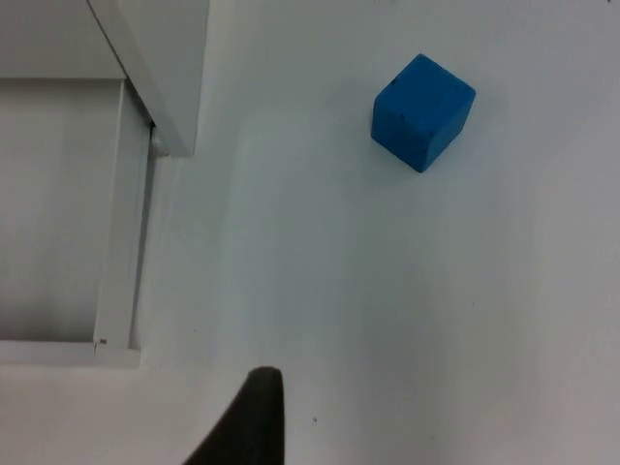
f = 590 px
Depth comparison of the blue block at (423, 110) and the point at (310, 28): the farther is the point at (310, 28).
The depth of the point at (255, 54) is 48.6cm.
In camera coordinates, the point at (45, 36) has a depth of 33.1cm.
The blue block at (423, 110) and the point at (45, 36) are 23.5cm apart.
From where the picture was taken, the point at (577, 376) is about 38.2cm away.
The camera's distance to the point at (40, 293) comes out to 41.9cm.
Measured from the camera, the point at (446, 344) is 39.3cm away.
In this image, the depth of the point at (19, 327) is roughly 41.1cm.
